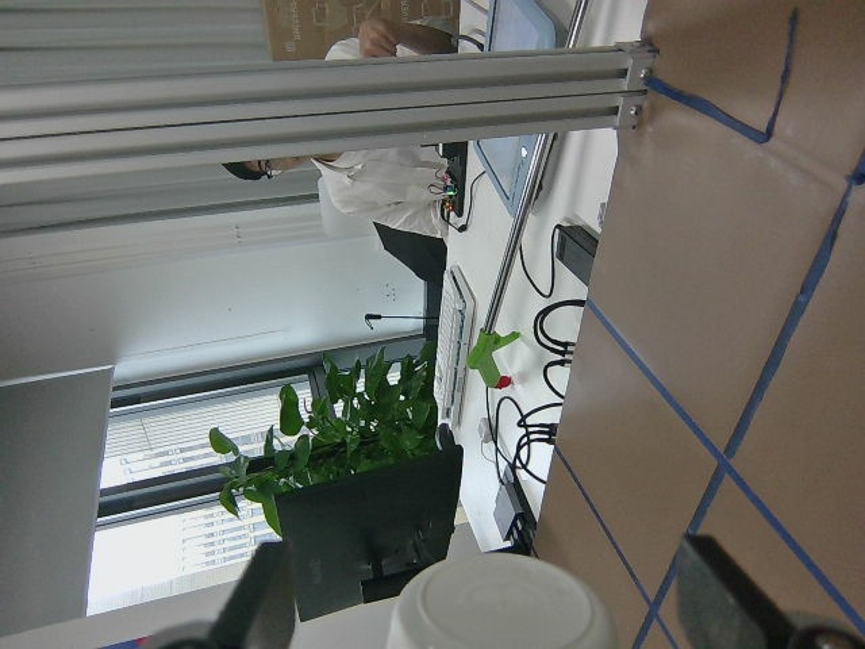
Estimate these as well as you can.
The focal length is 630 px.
Operator: In the gripper's frame, what is the left/right and up/down move toward the pale white IKEA cup at column 484, row 601, in centimetres?
Robot: 0.1 cm right; 1.3 cm down
